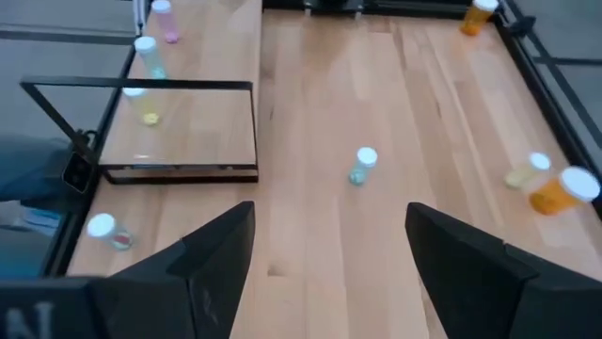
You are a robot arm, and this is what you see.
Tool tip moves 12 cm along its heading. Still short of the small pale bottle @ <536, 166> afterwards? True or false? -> True
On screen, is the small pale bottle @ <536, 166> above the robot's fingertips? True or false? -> True
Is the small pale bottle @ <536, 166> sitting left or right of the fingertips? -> Right
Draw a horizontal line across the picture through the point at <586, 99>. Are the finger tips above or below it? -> Below
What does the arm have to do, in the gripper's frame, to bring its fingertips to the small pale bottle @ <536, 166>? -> Right 31.0 cm, down 8.5 cm, forward 28.8 cm
